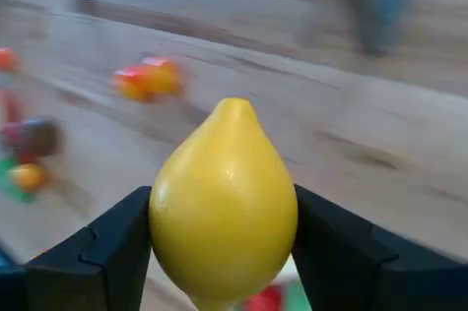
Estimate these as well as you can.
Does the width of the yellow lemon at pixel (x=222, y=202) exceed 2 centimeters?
yep
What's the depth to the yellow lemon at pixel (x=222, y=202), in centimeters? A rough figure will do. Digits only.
8
